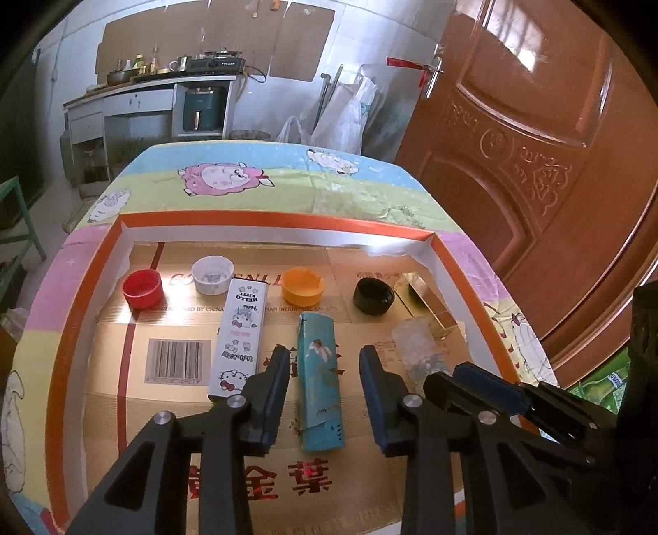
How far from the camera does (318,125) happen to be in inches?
50.26

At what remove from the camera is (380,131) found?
1283mm

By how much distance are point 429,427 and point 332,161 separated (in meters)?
0.434

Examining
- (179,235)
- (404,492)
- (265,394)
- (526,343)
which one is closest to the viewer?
(265,394)

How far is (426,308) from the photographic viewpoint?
0.654ft

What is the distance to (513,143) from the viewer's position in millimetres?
418

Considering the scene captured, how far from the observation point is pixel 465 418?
0.227 feet

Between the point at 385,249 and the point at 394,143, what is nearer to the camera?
the point at 385,249

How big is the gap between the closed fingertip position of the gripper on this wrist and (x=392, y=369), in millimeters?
54

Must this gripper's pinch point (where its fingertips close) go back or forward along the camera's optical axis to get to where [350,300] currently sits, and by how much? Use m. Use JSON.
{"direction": "forward", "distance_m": 0.059}

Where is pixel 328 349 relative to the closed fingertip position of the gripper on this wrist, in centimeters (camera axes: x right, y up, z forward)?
(0.1, 0.0, 1.2)

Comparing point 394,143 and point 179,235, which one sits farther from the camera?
point 394,143

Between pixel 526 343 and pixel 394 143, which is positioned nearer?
pixel 526 343

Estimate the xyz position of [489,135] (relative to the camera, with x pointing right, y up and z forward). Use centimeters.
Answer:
(43.8, 41.1, 48.5)

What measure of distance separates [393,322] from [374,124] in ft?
4.988

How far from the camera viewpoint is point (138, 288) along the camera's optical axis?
0.138 metres

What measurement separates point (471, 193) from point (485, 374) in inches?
24.90

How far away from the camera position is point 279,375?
9.7 centimetres

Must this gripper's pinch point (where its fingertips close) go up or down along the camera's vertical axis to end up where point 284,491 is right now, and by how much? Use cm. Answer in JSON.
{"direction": "down", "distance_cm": 6.8}

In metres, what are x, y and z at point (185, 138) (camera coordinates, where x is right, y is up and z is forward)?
(-0.857, 0.899, 1.153)

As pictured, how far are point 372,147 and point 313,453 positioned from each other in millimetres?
1580

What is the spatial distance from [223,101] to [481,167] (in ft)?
4.577

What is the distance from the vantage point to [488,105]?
17.78 inches

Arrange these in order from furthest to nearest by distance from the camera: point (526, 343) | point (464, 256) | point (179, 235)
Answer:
point (464, 256), point (526, 343), point (179, 235)

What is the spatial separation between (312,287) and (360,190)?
22.7cm

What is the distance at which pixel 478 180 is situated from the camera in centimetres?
55.4

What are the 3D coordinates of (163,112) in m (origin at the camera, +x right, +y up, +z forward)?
(-1.065, 1.135, 1.080)
